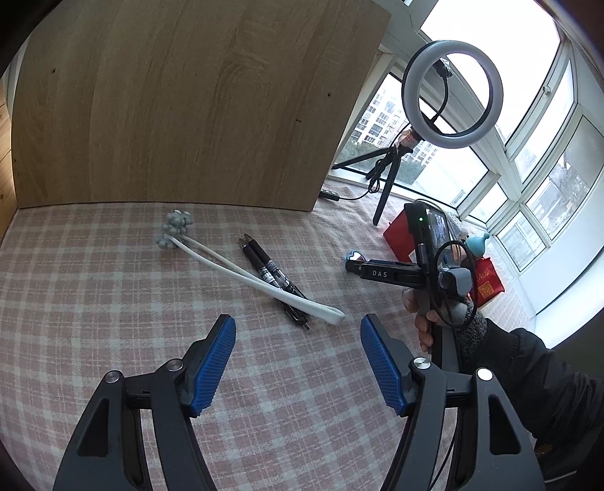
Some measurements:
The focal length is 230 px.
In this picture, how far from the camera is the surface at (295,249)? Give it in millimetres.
about 346 millimetres
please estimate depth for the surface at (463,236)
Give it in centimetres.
about 46.6 centimetres
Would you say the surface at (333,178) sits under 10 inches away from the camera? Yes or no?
no
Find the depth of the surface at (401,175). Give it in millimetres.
about 678 millimetres
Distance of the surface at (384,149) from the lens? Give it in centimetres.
about 44.5 centimetres
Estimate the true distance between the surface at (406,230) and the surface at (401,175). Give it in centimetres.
about 35.2 centimetres
